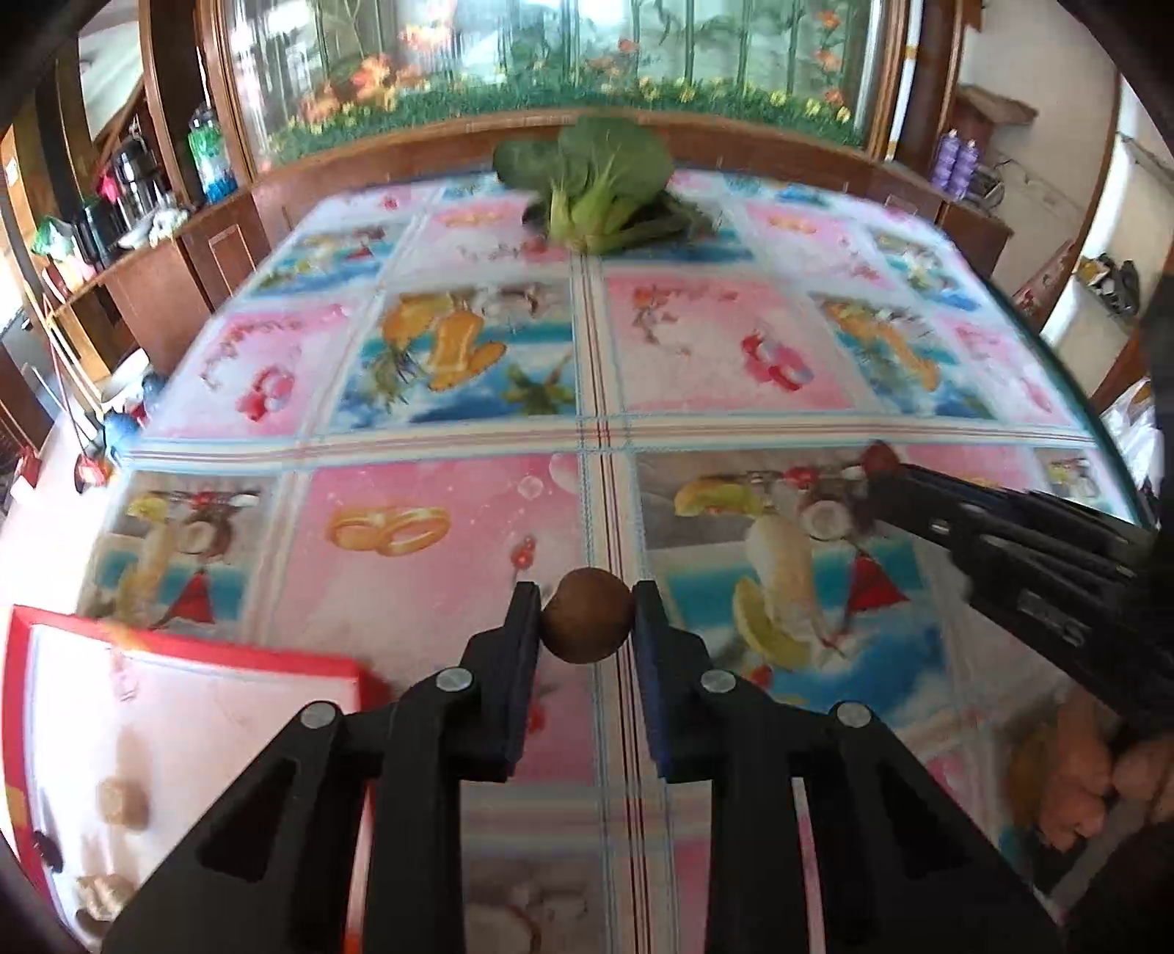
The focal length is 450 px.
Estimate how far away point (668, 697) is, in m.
0.077
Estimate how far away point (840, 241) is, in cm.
33.0
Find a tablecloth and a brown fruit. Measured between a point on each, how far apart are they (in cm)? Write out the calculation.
Tablecloth: pixel (456, 543), depth ≈ 16.2 cm
Brown fruit: pixel (587, 615), depth ≈ 11.0 cm
Difference across the image ≈ 4.9 cm
Depth difference = 16.2 - 11.0 = 5.2 cm
Straight-line distance = √(difference across the image² + depth difference²) = √(4.9² + 5.2²) = 7.1 cm
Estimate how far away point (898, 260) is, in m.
0.326
